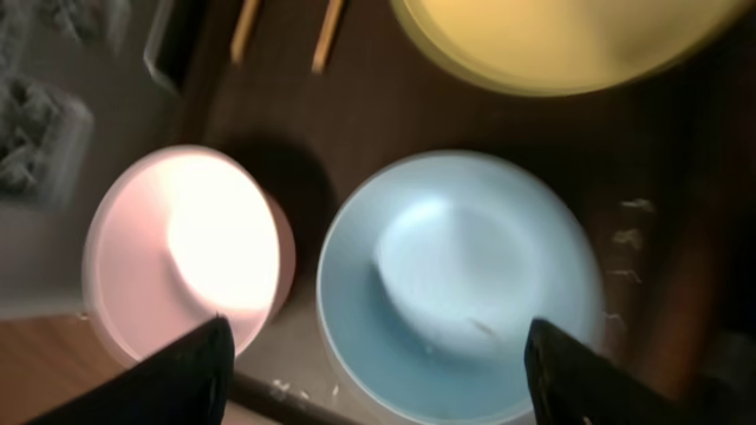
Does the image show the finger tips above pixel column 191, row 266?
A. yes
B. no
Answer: B. no
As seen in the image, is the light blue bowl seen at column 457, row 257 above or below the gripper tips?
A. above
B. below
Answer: A. above
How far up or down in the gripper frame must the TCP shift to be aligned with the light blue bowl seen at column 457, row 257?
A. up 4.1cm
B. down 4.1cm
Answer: B. down 4.1cm
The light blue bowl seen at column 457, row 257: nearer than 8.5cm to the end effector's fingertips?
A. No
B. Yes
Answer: A. No
